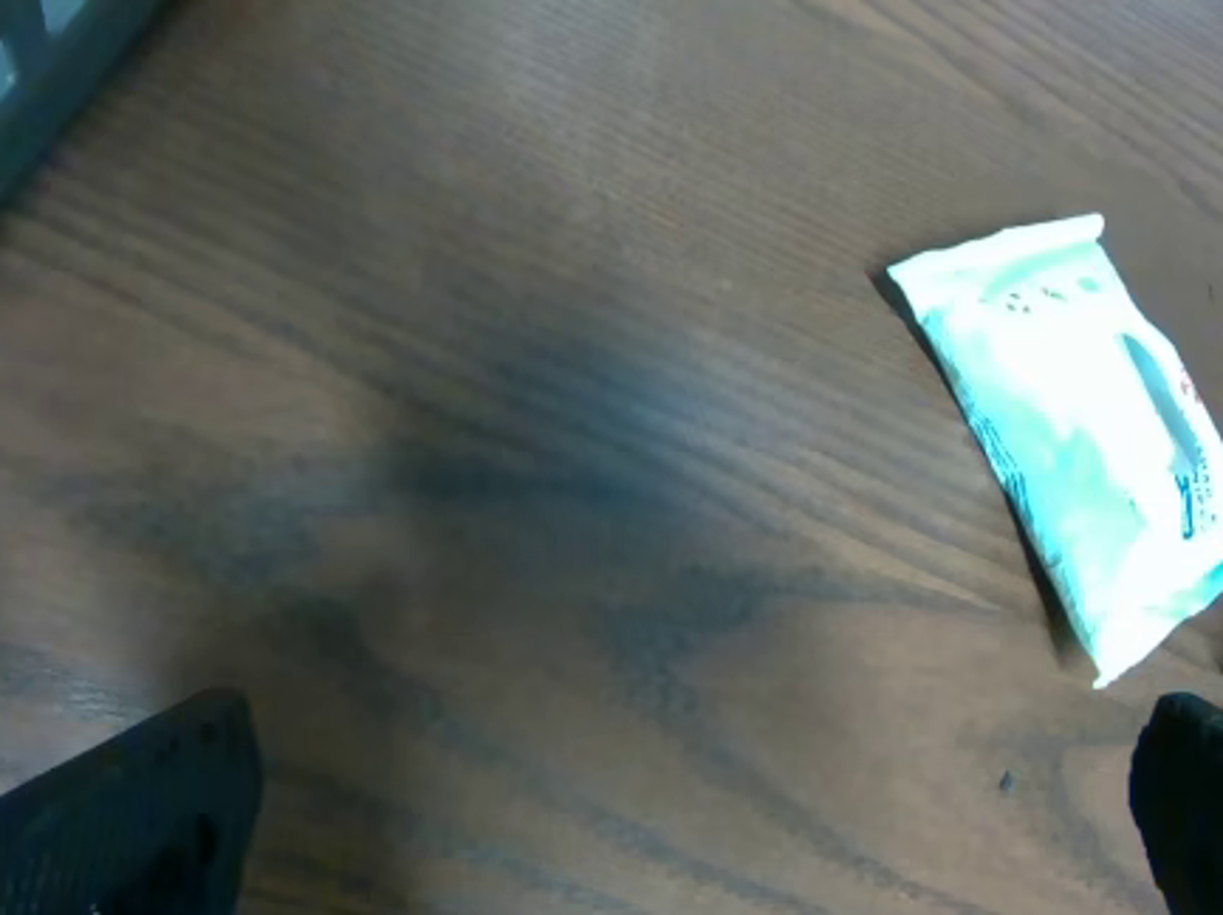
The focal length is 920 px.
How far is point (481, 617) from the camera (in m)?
0.193
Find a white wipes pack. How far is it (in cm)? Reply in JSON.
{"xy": [1088, 419], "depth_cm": 23.6}
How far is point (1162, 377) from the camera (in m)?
0.246
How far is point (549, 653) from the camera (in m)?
0.197
